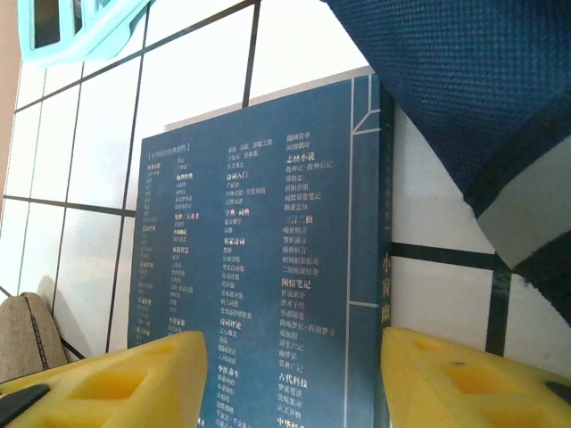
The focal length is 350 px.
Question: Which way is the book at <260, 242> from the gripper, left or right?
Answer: For the book at <260, 242>, it's left.

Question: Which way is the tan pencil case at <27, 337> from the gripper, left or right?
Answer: For the tan pencil case at <27, 337>, it's left.

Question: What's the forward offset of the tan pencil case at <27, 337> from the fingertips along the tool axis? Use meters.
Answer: 0.109 m forward.

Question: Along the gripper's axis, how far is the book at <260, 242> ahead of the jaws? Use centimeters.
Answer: Close to 3.6 cm.

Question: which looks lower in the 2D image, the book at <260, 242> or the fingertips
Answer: The fingertips are lower in the 2D image.

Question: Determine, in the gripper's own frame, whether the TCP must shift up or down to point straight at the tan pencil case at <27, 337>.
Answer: The gripper should go down.

